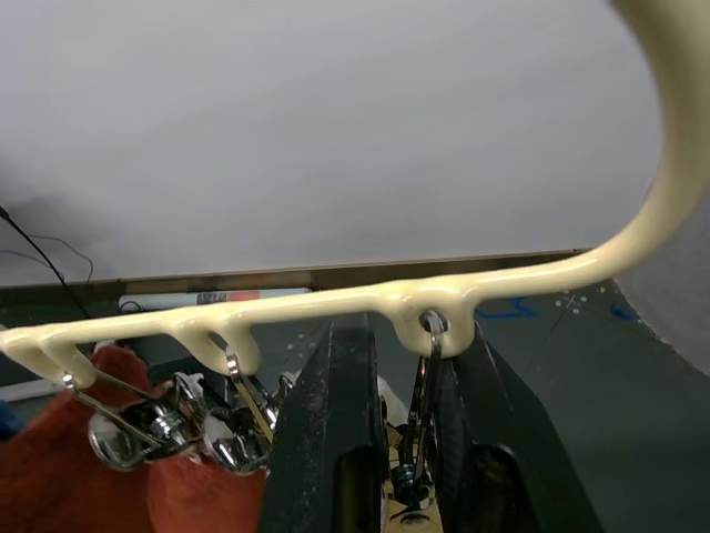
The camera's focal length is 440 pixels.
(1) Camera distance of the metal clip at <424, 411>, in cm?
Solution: 8.0cm
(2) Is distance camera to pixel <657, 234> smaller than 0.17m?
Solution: yes
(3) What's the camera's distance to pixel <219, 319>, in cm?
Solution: 7.9cm
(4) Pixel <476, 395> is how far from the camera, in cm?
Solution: 6.7cm
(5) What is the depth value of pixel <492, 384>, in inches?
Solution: 2.7in
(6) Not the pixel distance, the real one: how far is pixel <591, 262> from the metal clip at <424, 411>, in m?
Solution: 0.039m
